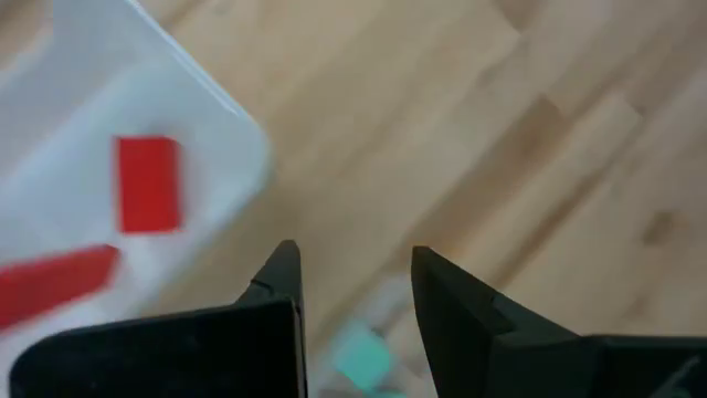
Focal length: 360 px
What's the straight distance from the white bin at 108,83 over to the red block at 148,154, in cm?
about 7.0 cm
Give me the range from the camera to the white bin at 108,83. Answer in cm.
about 24.1 cm
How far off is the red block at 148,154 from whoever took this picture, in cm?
about 21.7 cm
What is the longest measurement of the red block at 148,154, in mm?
about 58 mm
